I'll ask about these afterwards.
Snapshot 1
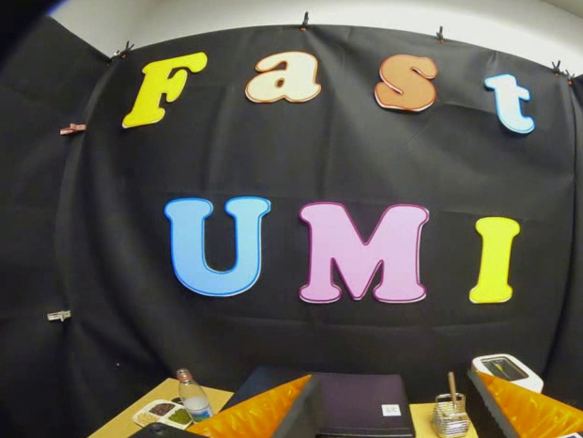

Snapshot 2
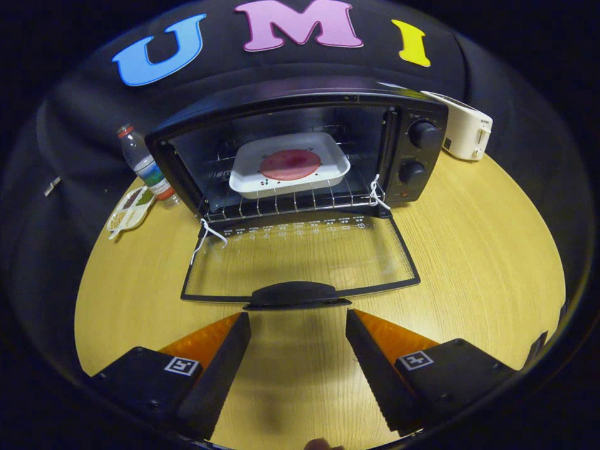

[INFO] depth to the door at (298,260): 25.4 centimetres
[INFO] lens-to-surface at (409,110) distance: 14.5 centimetres
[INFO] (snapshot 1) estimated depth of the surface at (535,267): 69.7 centimetres
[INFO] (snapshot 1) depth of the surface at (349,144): 80.7 centimetres
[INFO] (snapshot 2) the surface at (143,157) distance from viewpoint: 26.7 centimetres
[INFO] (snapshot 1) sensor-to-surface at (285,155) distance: 83.8 centimetres
